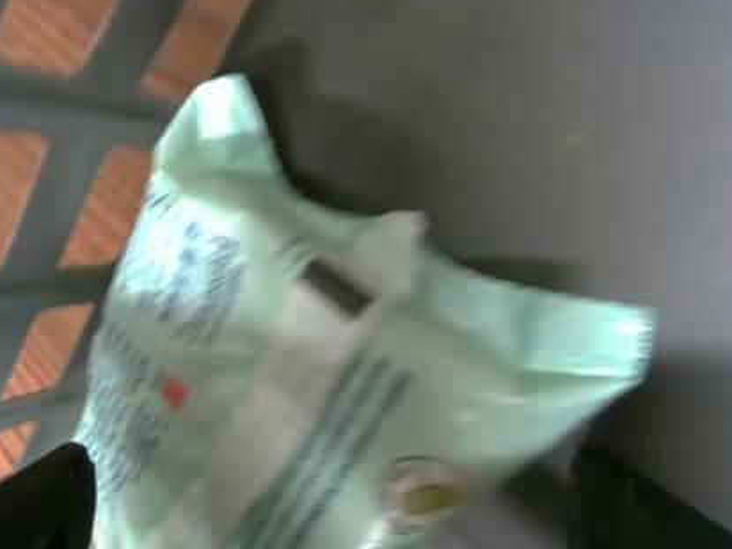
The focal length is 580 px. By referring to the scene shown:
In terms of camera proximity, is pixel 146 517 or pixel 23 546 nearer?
pixel 23 546

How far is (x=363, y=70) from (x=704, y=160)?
5.5 centimetres

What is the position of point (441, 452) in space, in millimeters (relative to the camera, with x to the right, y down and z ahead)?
(10, 24, 78)

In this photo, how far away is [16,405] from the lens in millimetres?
113

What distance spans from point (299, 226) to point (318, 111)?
0.098 feet

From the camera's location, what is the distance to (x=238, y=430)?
8.9 cm

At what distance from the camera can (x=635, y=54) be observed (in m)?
0.086

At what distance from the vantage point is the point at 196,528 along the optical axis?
0.094 metres

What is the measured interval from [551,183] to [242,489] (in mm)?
69

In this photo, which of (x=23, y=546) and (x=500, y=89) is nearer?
(x=23, y=546)

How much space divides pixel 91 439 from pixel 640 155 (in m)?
0.108

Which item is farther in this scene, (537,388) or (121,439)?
(121,439)

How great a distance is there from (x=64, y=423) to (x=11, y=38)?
0.446 ft

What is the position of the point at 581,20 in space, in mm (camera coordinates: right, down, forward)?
(32, -38, 88)

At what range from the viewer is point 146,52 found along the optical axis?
8.0 cm

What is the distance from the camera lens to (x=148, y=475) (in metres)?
0.099

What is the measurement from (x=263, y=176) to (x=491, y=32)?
0.141 ft

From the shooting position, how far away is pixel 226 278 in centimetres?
8.6

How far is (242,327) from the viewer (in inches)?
3.41

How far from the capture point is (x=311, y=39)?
10.3cm

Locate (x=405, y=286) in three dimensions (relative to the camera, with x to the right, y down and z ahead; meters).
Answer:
(0.006, 0.002, 0.083)
